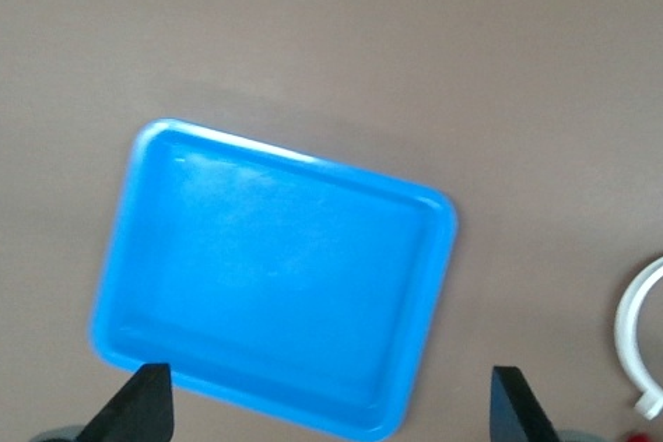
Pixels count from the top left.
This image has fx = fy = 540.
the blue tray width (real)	33.4cm
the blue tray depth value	57.1cm
